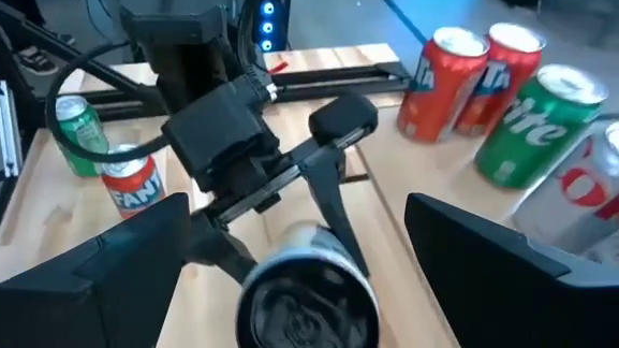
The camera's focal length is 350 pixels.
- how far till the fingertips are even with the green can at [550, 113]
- Around 20.0 cm.
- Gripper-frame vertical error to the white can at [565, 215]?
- Down by 9.6 cm.
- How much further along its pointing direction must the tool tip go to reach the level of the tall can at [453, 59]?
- Around 25.5 cm.
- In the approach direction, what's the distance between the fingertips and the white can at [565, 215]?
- Around 15.7 cm.
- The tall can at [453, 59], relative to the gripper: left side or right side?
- Right.
